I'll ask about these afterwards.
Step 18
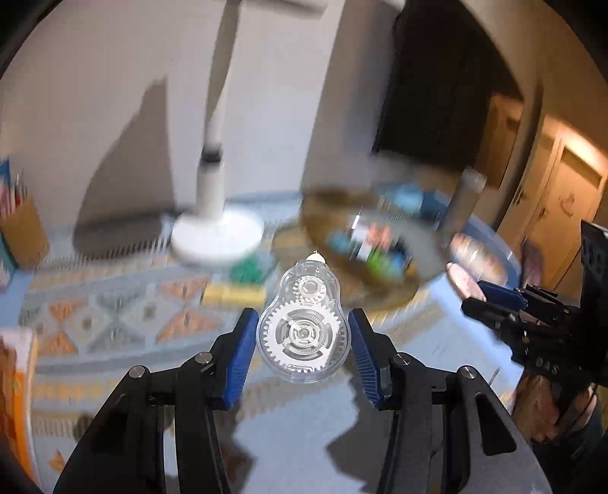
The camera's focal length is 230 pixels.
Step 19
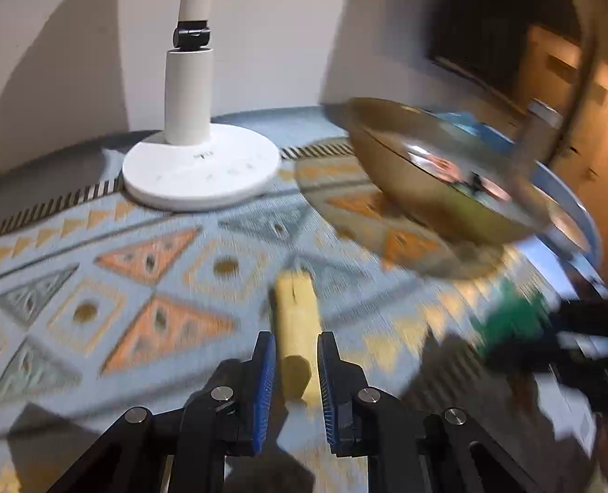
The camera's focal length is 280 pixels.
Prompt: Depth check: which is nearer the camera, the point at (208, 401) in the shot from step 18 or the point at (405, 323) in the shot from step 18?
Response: The point at (208, 401) in the shot from step 18.

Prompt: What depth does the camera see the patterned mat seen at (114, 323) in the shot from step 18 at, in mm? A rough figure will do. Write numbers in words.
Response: Two hundred thirteen millimetres.

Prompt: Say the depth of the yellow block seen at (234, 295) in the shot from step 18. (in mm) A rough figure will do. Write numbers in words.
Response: Two hundred eighty-one millimetres.

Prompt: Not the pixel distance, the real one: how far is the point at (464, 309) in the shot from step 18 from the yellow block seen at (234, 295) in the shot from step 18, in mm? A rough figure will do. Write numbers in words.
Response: Two hundred fifty-one millimetres.

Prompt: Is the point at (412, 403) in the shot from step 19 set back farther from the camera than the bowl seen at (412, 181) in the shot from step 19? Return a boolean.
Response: False

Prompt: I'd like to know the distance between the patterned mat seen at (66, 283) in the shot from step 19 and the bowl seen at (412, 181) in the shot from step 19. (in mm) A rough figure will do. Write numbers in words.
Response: Two hundred fifty-nine millimetres.

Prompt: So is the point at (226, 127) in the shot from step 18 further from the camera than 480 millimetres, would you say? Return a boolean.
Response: False

